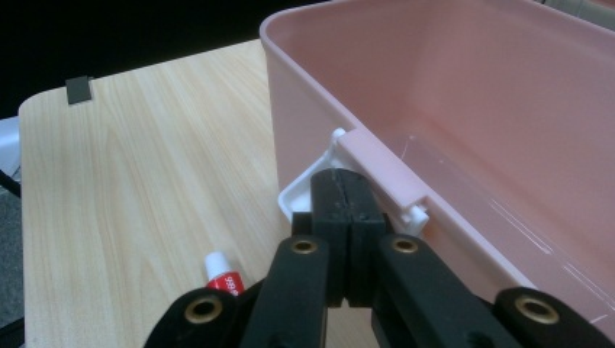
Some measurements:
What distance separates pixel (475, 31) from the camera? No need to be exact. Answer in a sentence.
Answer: Pixel (475, 31) sits 21 centimeters from the camera.
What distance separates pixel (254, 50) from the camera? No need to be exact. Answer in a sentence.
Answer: Pixel (254, 50) sits 38 centimeters from the camera.
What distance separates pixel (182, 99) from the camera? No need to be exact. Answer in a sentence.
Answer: Pixel (182, 99) sits 31 centimeters from the camera.
